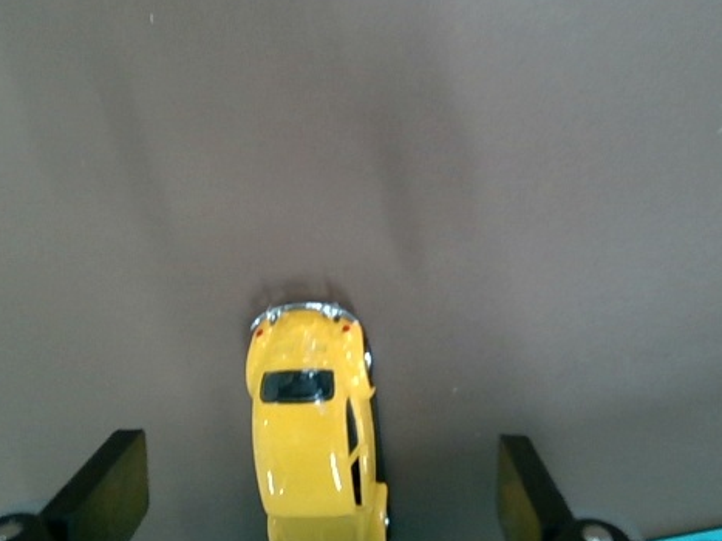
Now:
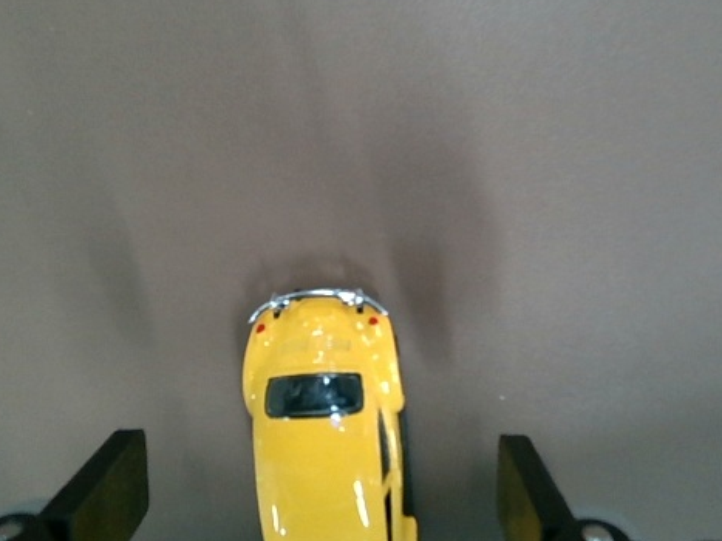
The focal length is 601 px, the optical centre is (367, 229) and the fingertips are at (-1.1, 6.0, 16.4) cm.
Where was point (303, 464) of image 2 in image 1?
[290, 439]
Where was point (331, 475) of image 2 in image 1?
[312, 448]
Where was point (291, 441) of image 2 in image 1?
[280, 421]
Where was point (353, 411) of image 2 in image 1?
[326, 399]
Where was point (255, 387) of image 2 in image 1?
[254, 378]
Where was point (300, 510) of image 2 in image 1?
[289, 475]
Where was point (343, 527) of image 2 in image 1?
[322, 489]
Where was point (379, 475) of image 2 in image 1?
[346, 449]
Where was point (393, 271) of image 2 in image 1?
[366, 287]
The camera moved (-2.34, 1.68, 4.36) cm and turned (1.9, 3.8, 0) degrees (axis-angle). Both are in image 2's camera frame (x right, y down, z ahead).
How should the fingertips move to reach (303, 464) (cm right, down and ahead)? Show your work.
Same point in image 1: (290, 439)
Lens distortion: small
Without the rotation = (290, 439) rotated by (-1.9, -3.8, 0) degrees = (248, 464)
Parallax in x = 248 - 303 = -55 px
Pixels from centre = 248 - 367 = -119 px
Depth = (focal length × move right - pixels from centre × move ahead) / parallax = (601 × (-2.34) - (-119) × 4.36) / (-55) = (-1406.34 - (-518.84)) / (-55) = -887.5 / (-55) = 16.1 cm
Right of the camera = (x - centre x) × depth / focal length = (303 - 367) × 16.1 / 601 = -1.7 cm
Down from the camera = (y - centre y) × depth / focal length = (464 - 229) × 16.1 / 601 = 6.3 cm
Offset = (right, down, depth) - fingertips = (-1.7, 6.3, 16.1) - (-1.1, 6.0, 16.4) = (-0.6, 0.3, -0.3) cm
Between the fingers? yes
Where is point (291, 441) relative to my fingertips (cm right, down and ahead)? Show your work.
Same point in image 1: (280, 421)
Lens distortion: small
Without the rotation = (280, 421) rotated by (-1.9, -3.8, 0) degrees = (238, 446)
Parallax in x = 238 - 291 = -53 px
Pixels from centre = 238 - 367 = -129 px
Depth = (focal length × move right - pixels from centre × move ahead) / parallax = (601 × (-2.34) - (-129) × 4.36) / (-53) = (-1406.34 - (-562.44)) / (-53) = -843.9 / (-53) = 15.9 cm
Right of the camera = (x - centre x) × depth / focal length = (291 - 367) × 15.9 / 601 = -2.0 cm
Down from the camera = (y - centre y) × depth / focal length = (441 - 229) × 15.9 / 601 = 5.6 cm
Offset = (right, down, depth) - fingertips = (-2.0, 5.6, 15.9) - (-1.1, 6.0, 16.4) = (-0.9, -0.4, -0.5) cm
Between the fingers? yes
